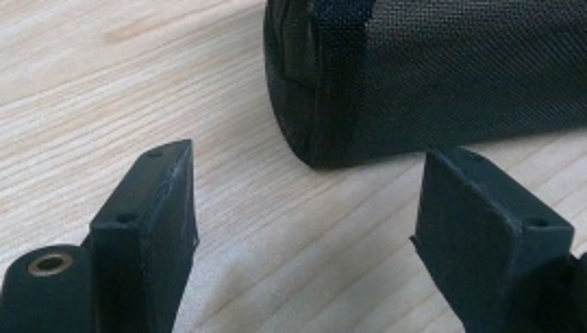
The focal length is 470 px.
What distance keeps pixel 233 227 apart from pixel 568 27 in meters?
0.093

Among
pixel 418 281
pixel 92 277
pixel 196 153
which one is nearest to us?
pixel 92 277

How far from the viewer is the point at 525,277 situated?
0.075 meters

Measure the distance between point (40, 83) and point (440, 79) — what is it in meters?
0.130

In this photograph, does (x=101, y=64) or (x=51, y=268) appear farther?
(x=101, y=64)

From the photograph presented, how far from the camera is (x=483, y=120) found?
128 mm

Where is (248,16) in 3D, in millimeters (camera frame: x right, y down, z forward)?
(-17, -56, 174)

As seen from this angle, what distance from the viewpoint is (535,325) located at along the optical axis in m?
0.078

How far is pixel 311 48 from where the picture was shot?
0.329ft

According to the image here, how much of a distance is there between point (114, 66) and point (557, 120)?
0.140m

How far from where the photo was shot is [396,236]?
13.0 cm

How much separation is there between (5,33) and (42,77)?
0.030 m

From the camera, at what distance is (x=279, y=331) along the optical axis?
0.385ft

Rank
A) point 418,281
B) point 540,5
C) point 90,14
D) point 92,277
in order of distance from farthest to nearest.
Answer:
point 90,14
point 418,281
point 540,5
point 92,277

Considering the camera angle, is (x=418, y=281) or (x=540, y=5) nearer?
(x=540, y=5)

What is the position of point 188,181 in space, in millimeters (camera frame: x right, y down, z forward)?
(-22, 3, 97)

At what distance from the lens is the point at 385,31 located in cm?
9.5

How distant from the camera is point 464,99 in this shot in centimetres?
11.8

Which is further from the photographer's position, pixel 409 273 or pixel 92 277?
pixel 409 273

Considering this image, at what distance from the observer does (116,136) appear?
14.7 centimetres

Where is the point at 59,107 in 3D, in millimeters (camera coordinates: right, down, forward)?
(-78, -20, 153)

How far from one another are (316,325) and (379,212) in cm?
3.6
